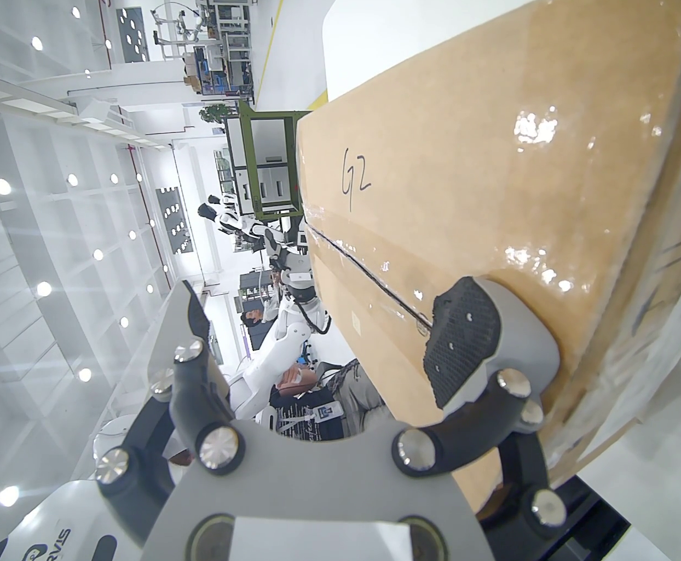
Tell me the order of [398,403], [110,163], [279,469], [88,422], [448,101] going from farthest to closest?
[110,163], [88,422], [398,403], [448,101], [279,469]

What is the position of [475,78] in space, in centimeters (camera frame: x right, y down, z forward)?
(4.6, -6.8, 8.2)

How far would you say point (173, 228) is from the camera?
237.81 inches

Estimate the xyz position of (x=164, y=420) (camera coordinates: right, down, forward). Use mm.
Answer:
(-51, 40, 72)

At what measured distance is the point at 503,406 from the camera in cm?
6.9

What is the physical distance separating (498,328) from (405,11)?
1.452 feet

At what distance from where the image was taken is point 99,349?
14.042ft

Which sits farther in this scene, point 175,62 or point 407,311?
point 175,62

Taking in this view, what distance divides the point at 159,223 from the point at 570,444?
24.735 ft

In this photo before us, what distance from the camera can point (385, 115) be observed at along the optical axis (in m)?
0.133

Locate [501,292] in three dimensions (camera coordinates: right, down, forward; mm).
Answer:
(53, 4, 86)

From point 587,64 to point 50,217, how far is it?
19.616 ft

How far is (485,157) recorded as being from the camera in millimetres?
88

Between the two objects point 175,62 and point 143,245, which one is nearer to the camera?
point 175,62

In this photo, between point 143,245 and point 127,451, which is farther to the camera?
point 143,245

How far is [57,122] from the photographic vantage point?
380.7 centimetres

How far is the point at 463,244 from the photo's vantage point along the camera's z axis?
0.106 meters

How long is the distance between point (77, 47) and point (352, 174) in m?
7.222

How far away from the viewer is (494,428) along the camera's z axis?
0.066 m

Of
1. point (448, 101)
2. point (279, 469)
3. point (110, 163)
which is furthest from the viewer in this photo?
point (110, 163)

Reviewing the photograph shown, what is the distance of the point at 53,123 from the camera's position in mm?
3746

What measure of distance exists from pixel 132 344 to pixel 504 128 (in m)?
6.719

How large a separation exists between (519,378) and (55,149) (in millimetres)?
6541
